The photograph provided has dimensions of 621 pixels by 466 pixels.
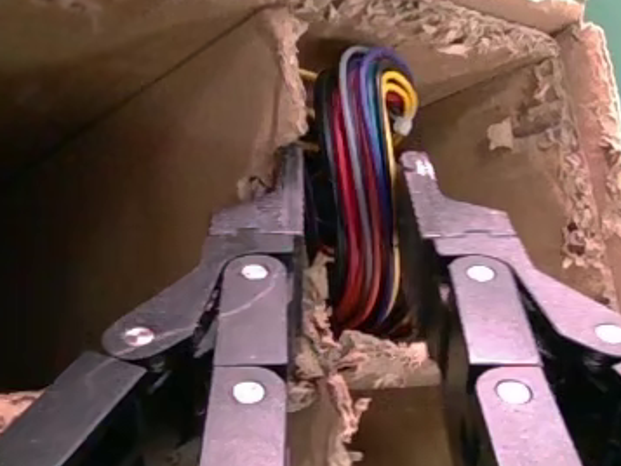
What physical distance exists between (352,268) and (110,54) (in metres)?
0.078

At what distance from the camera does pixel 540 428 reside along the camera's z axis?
8.3cm

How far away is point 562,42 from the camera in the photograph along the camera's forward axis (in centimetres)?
21.4

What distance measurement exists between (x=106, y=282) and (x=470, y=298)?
0.136 m

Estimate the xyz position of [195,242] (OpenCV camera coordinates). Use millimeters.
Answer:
(-28, 2, 184)

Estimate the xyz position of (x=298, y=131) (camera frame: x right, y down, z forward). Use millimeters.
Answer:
(-3, -21, 155)

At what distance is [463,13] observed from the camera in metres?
0.188

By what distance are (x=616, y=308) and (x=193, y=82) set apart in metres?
0.126

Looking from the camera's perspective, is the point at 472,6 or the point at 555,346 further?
the point at 472,6

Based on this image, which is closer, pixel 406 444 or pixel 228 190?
pixel 228 190

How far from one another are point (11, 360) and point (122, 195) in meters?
0.092

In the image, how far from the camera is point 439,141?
0.240 meters

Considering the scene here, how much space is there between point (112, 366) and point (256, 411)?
2.0 centimetres

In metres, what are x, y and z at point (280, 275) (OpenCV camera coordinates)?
(-0.004, 0.006, 0.112)

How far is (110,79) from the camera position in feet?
0.627

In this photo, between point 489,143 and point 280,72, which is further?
point 489,143

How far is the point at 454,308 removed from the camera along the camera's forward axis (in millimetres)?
106

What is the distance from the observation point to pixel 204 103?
18.2cm

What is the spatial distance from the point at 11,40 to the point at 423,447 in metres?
0.172

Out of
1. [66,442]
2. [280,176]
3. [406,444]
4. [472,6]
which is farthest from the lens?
[406,444]

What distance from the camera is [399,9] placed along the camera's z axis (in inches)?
6.92

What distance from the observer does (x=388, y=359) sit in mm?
154

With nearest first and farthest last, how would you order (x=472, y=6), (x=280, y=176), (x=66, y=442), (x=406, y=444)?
(x=66, y=442)
(x=280, y=176)
(x=472, y=6)
(x=406, y=444)
